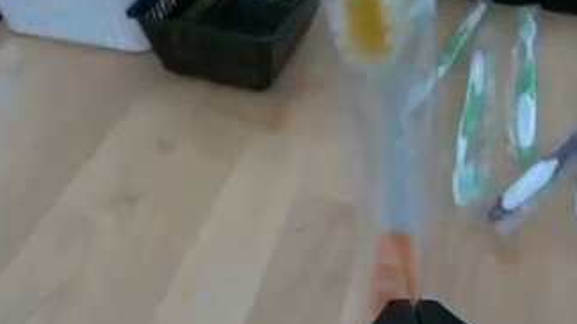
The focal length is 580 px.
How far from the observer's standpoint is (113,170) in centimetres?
38.6

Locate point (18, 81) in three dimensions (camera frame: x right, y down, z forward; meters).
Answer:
(-0.198, -0.058, 0.461)

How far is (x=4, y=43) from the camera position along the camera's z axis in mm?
497

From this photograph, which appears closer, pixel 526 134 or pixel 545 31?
pixel 526 134

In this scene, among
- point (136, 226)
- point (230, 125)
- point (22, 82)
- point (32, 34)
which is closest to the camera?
point (136, 226)

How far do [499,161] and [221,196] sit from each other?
0.184 meters

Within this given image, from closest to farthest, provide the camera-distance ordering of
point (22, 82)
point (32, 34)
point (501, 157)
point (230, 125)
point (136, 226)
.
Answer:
point (136, 226) → point (501, 157) → point (230, 125) → point (22, 82) → point (32, 34)

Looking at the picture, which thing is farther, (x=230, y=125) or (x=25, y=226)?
(x=230, y=125)

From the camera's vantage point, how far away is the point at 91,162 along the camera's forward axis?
0.393 metres

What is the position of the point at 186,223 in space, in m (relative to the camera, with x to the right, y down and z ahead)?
(-0.060, 0.037, 0.351)

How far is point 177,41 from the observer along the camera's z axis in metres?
0.424

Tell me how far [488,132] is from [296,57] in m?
0.165

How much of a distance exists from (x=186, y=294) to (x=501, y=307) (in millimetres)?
170

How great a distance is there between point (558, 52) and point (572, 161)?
0.440 ft

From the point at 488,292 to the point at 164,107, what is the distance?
0.260 m

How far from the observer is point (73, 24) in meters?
0.472

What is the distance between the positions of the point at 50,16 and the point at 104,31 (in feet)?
0.142

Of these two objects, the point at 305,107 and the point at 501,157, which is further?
the point at 305,107

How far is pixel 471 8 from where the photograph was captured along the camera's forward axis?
0.519 metres

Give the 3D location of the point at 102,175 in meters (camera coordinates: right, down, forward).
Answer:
(-0.117, 0.010, 0.384)

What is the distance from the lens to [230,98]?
0.437 m

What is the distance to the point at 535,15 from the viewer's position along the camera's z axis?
19.99 inches

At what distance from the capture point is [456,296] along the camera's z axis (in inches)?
11.84
